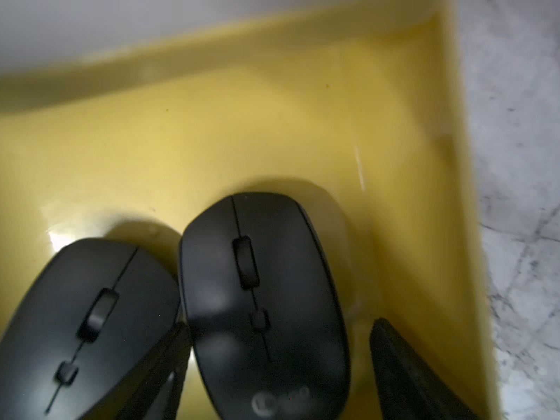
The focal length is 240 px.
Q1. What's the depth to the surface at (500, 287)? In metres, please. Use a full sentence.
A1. The depth of the surface at (500, 287) is 0.116 metres.

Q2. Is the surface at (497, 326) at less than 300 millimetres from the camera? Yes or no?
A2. Yes

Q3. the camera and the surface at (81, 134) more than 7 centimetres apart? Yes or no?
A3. Yes

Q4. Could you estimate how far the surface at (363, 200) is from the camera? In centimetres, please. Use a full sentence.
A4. The surface at (363, 200) sits 10.6 centimetres from the camera.

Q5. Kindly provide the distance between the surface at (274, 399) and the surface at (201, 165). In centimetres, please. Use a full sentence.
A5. Taking depth into account, the surface at (274, 399) and the surface at (201, 165) are 8.7 centimetres apart.

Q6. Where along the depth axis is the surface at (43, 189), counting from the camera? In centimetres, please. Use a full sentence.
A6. Measured from the camera, the surface at (43, 189) is 9.7 centimetres away.

